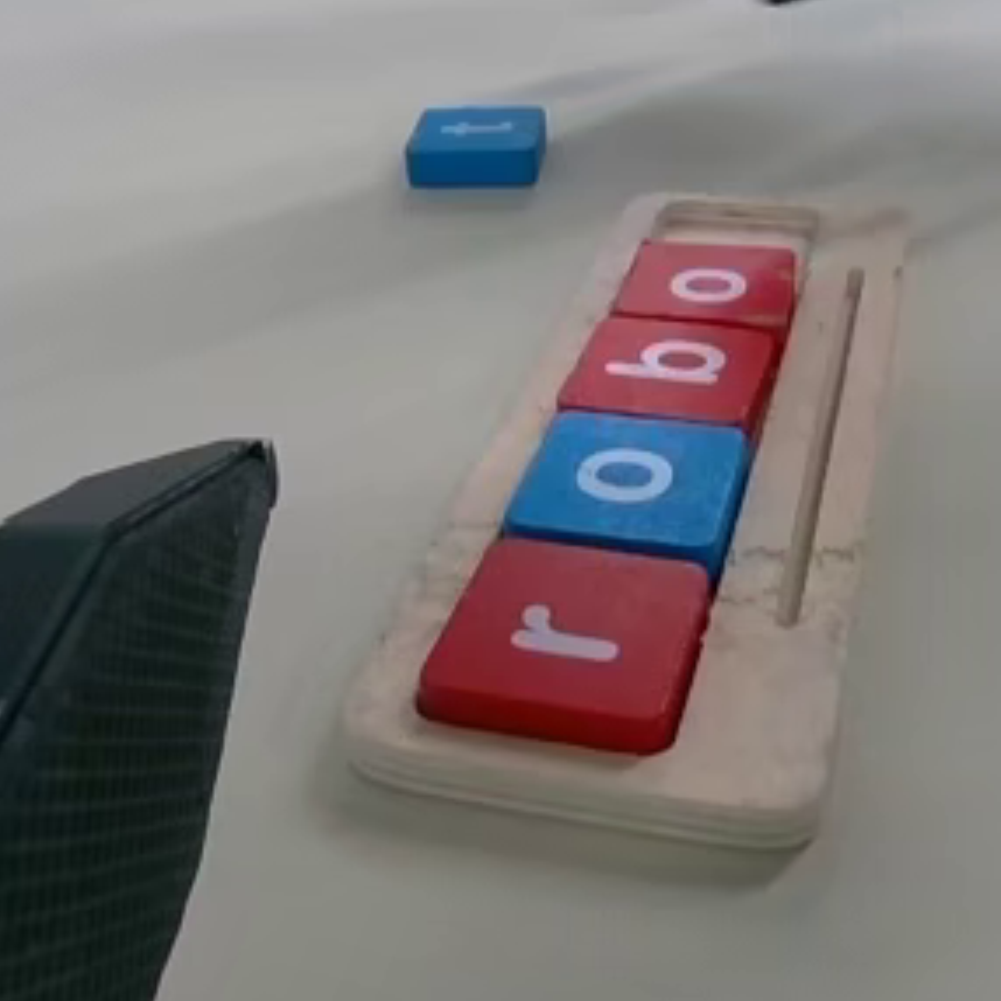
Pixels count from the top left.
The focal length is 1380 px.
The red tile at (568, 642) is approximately 0.03 metres in width.
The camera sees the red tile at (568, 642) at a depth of 0.16 metres.
